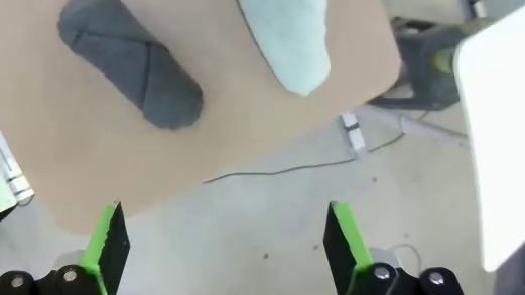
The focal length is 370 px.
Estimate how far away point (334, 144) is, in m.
1.520
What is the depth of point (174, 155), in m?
0.511
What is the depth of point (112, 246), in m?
0.119
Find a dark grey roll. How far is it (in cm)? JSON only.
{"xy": [100, 29], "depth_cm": 39.7}
